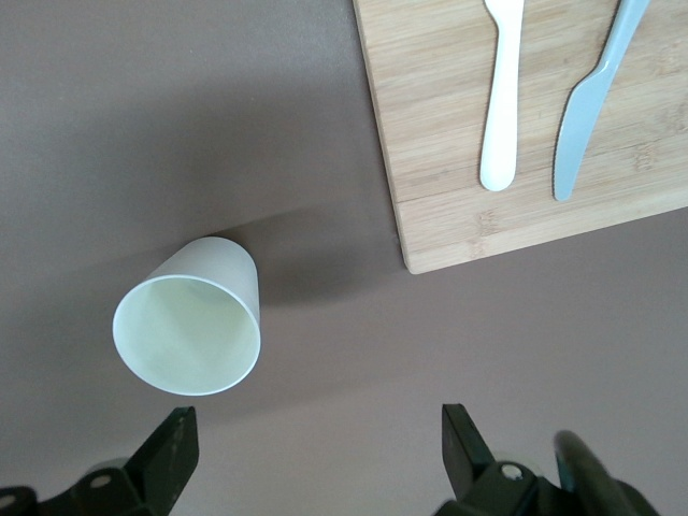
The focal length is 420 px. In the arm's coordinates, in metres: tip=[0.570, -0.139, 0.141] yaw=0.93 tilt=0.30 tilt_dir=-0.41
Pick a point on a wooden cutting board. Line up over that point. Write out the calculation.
Wooden cutting board: pixel (441, 106)
Spot straight below the gripper: (314, 262)
Error right in the picture ≈ 0.079 m
Error up in the picture ≈ 0.104 m
Picture right, in the arm's axes = (cos(yaw), sin(yaw)) = (cos(0.93), sin(0.93)) = (0.598, 0.802)
Picture up, in the arm's axes = (-sin(yaw), cos(yaw)) = (-0.802, 0.598)
Move = error right × picture right + error up × picture up = 0.079 × (0.598, 0.802) + 0.104 × (-0.802, 0.598) = (-0.036, 0.126) m
Goal = tip + move = (0.570, -0.139) + (-0.036, 0.126) = (0.534, -0.013) m
Length of the move = √((-0.036)² + 0.126²) = 0.131 m
Lined up already (within 0.02 m)? 0.131 ≥ 0.02, so no
